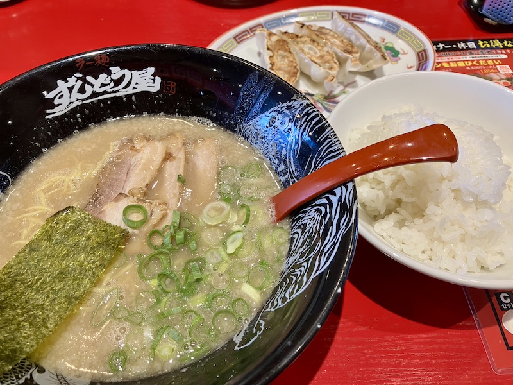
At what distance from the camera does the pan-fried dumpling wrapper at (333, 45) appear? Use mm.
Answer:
457 millimeters
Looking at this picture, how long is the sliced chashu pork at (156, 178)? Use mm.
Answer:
99 millimeters
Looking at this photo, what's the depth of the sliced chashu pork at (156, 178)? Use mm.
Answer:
335 millimeters
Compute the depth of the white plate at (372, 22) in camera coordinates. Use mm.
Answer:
490 millimeters
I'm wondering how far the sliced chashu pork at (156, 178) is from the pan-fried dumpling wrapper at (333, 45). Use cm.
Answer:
23.2 centimeters
